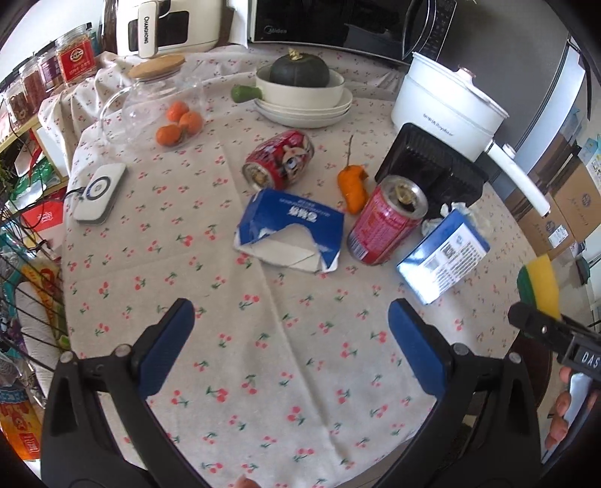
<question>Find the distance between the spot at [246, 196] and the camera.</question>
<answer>26.0 centimeters.</answer>
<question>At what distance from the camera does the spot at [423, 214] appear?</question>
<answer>17.3 centimeters.</answer>
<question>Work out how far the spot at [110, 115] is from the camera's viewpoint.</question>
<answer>29.6 centimeters.</answer>
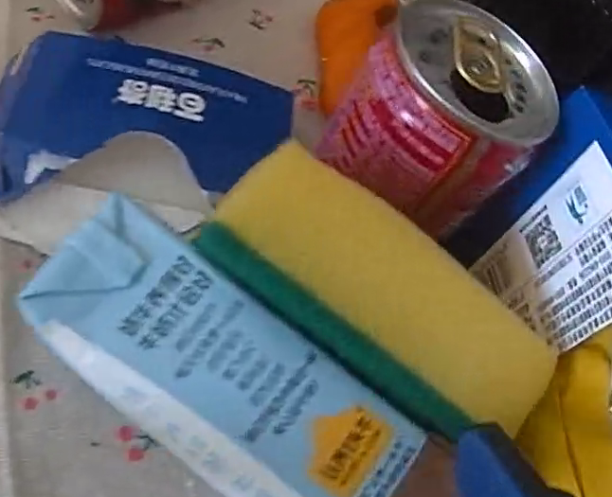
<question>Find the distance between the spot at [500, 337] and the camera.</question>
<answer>13.0 centimeters.</answer>
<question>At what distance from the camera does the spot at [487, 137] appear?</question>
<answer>12.8 centimeters.</answer>
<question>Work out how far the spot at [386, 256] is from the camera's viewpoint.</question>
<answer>12.1 centimeters.</answer>
